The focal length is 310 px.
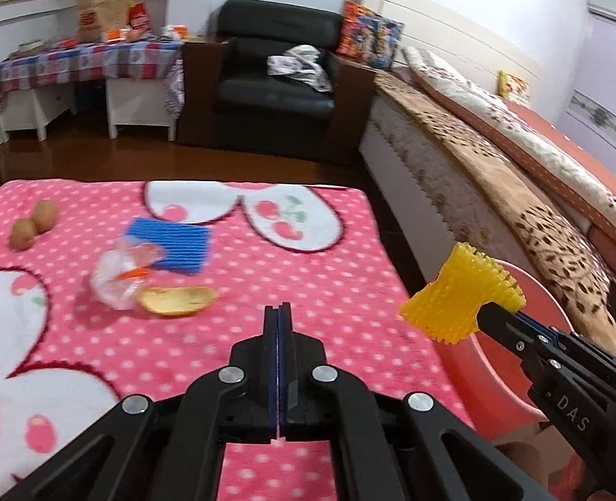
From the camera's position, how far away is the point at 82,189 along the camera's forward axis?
0.988 ft

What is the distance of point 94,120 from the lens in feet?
4.786

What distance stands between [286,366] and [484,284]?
13.1 centimetres

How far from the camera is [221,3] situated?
4.625 ft

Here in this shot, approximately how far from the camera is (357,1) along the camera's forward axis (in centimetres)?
147.6

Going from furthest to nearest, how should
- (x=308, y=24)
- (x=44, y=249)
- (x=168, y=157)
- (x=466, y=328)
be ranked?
(x=308, y=24), (x=168, y=157), (x=44, y=249), (x=466, y=328)

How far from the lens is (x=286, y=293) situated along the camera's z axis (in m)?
0.292

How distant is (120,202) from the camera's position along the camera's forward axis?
0.313 meters

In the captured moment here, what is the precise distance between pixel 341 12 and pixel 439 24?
26.77 inches

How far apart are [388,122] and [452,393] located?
1.215 meters

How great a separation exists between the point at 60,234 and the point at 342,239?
32.8cm

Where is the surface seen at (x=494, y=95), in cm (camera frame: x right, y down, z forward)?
(129.5, -100.6, 161.2)

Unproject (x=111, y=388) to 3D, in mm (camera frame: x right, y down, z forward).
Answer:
(-143, 107, 179)

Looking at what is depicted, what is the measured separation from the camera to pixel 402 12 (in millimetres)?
1454

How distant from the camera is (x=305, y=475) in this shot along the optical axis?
174 millimetres

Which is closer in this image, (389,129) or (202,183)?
(202,183)

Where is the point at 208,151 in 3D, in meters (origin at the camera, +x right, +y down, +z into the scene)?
(-0.486, -0.486, 1.407)

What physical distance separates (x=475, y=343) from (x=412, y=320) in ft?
0.343

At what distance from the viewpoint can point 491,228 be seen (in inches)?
25.92

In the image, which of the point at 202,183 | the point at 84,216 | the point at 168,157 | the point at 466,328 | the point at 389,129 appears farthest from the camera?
the point at 168,157

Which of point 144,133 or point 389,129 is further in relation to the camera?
point 144,133

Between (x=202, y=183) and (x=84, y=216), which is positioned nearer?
(x=84, y=216)

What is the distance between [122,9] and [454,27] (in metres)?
2.141
